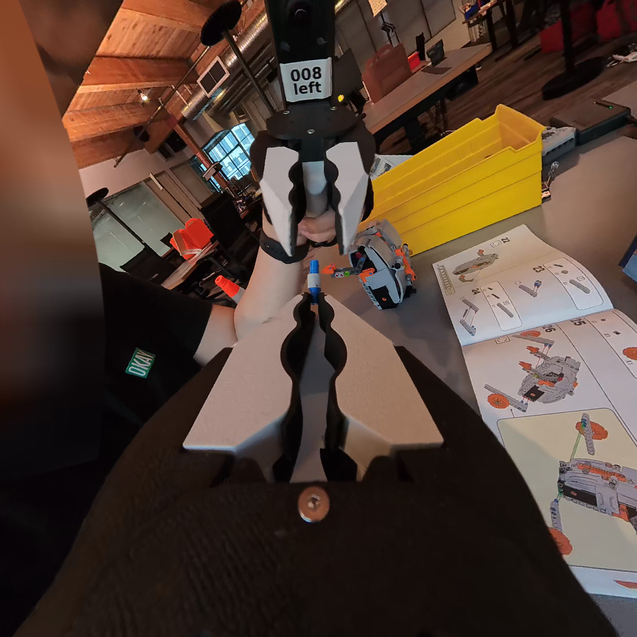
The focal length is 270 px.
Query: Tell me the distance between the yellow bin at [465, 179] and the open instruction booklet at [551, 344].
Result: ~0.254 m
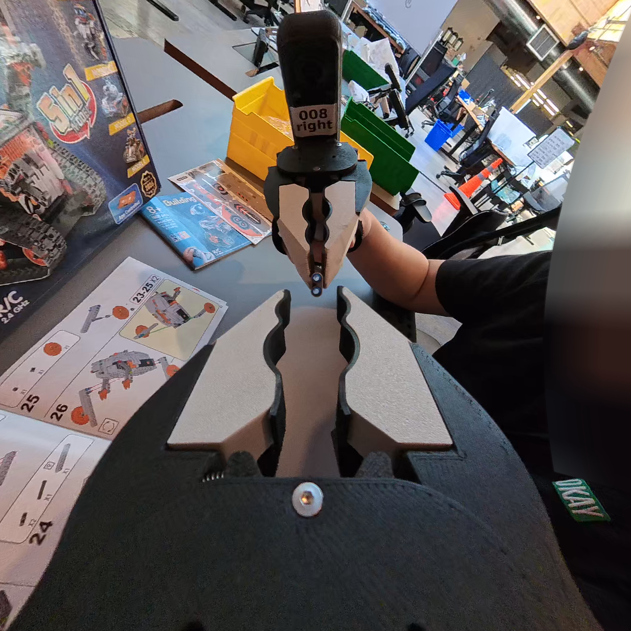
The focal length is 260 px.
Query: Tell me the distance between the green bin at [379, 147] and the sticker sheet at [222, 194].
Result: ~0.551 m
